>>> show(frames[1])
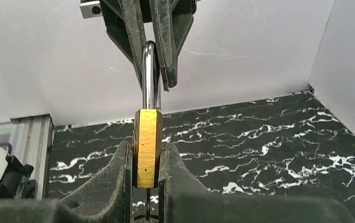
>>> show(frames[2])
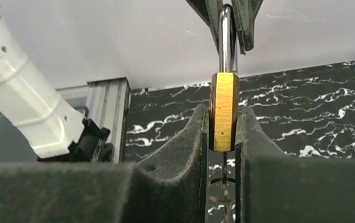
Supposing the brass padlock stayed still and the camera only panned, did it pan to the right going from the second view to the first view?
Yes
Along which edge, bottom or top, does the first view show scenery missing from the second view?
Top
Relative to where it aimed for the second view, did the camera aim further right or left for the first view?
Right
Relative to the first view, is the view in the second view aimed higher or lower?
Lower
